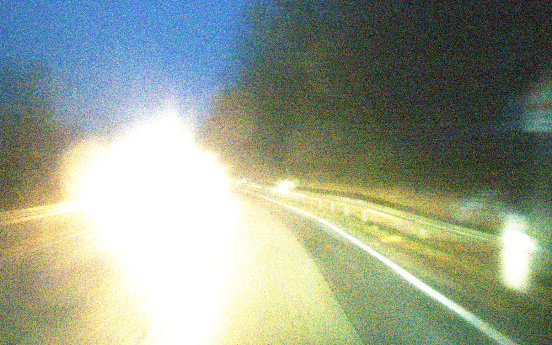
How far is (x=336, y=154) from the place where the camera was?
36085 mm

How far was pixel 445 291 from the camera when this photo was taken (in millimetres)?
6876

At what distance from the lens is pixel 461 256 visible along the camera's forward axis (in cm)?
976

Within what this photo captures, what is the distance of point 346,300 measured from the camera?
647 centimetres

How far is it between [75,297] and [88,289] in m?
0.48

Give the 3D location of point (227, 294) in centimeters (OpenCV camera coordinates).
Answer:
(-65, 157, 687)

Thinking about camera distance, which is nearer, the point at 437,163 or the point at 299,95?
the point at 437,163

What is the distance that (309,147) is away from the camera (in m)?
42.7

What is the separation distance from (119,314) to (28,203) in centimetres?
5633

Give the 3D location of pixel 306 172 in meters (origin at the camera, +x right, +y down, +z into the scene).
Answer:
(2.33, -0.04, 38.63)

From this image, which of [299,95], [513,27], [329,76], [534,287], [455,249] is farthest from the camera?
[299,95]

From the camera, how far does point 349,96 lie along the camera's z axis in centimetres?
3151

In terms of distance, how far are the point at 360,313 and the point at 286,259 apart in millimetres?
4100

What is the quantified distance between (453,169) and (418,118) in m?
3.11

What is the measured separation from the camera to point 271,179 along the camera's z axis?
48.8 m

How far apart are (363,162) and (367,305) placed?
2233 cm

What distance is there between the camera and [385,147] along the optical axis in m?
25.3

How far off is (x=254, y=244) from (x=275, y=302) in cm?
527

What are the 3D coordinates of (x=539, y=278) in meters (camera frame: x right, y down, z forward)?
(3.60, 1.38, 6.94)

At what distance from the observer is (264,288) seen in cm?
721

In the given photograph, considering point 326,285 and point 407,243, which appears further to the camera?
point 407,243

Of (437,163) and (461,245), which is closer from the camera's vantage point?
(461,245)

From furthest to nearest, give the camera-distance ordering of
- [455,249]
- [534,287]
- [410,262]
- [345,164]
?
[345,164] → [455,249] → [410,262] → [534,287]
